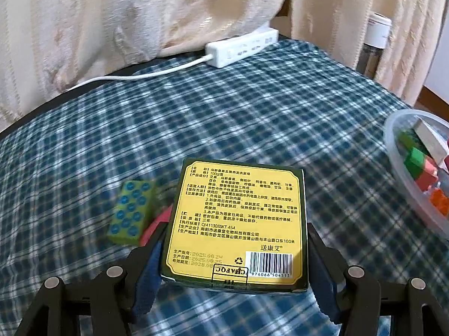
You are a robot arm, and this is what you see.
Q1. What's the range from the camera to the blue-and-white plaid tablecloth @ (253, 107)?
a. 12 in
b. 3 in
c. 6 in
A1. a.

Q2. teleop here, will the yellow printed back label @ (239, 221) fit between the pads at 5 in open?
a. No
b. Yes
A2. b.

